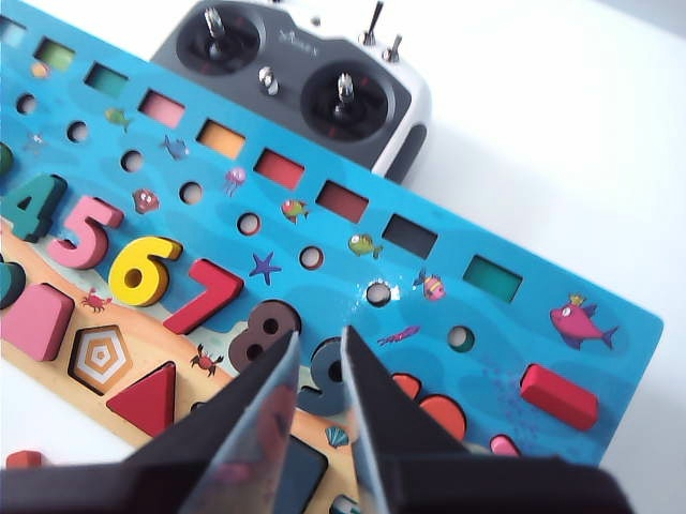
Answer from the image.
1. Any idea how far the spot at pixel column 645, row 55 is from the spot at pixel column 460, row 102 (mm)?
Just about 147 mm.
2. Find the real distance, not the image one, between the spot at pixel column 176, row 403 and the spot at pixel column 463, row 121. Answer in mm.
About 253 mm.
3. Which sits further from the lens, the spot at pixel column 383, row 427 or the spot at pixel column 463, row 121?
The spot at pixel column 463, row 121 is further.
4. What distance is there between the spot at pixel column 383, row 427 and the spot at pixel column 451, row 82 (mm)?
Looks like 317 mm.
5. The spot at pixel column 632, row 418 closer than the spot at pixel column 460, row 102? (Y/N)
Y
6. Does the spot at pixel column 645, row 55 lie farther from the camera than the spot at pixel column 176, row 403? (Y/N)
Y
